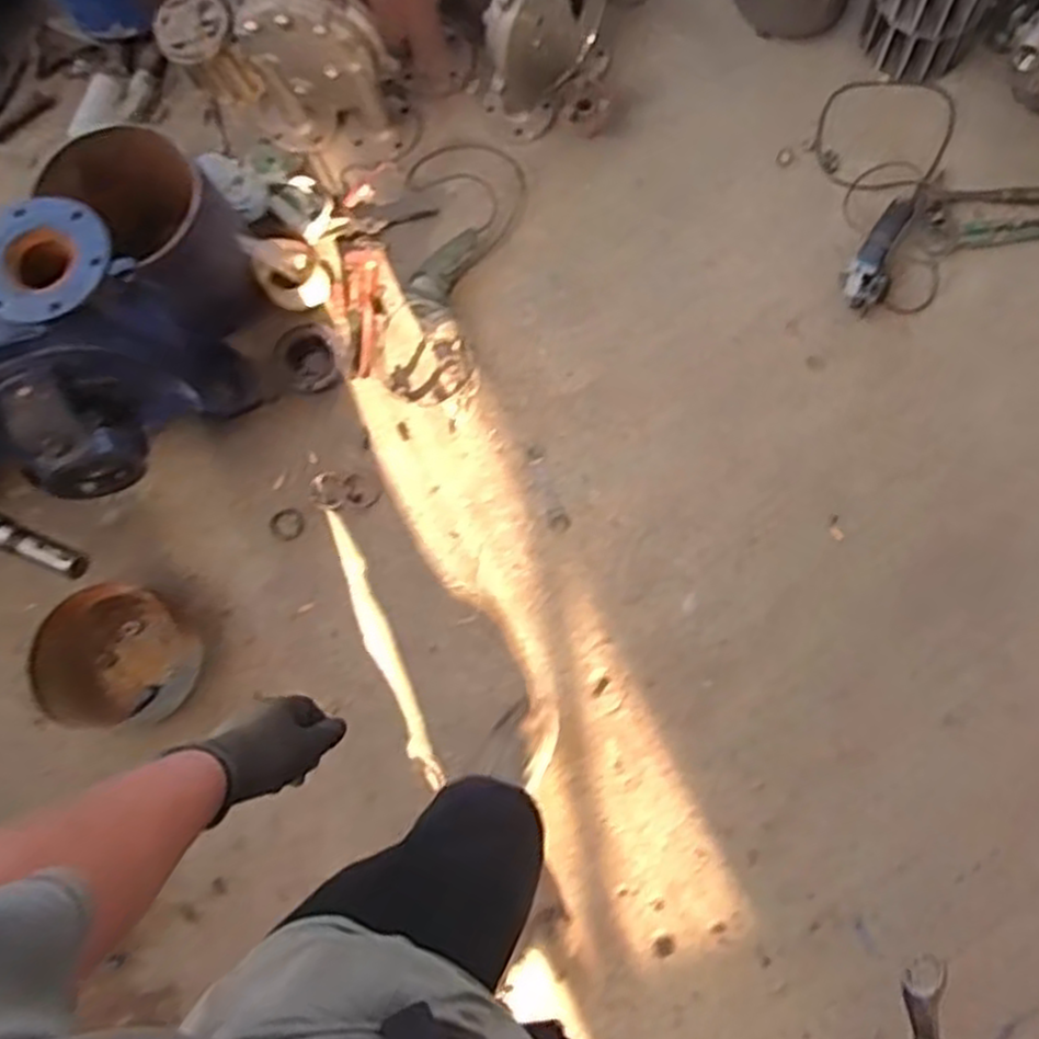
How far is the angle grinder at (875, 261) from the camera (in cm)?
163.0
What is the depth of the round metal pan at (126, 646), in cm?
146.7
